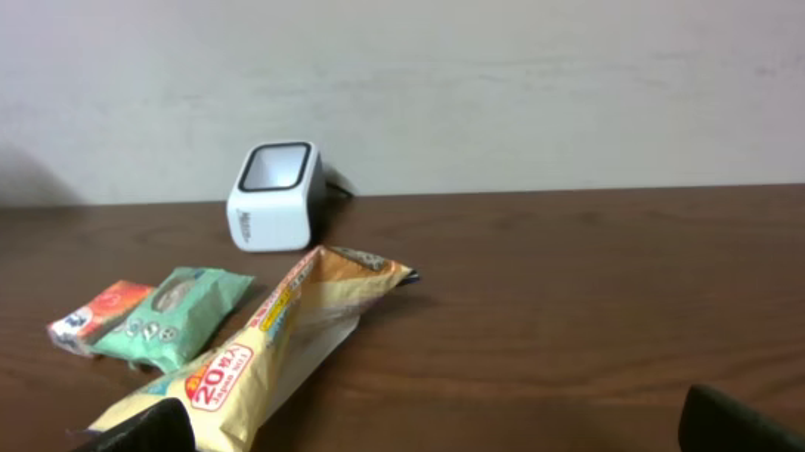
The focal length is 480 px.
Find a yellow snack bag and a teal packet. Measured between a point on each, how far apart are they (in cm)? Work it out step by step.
Yellow snack bag: pixel (232, 386), depth ≈ 24.7 cm
Teal packet: pixel (160, 337), depth ≈ 35.6 cm
Gap across the image ≈ 9.9 cm
Depth gap = 35.6 - 24.7 = 10.9 cm
Total distance = √(gap across the image² + depth gap²) = √(9.9² + 10.9²) = 14.7 cm
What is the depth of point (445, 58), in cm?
53.9
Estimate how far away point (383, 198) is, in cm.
62.1
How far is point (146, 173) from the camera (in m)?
0.661
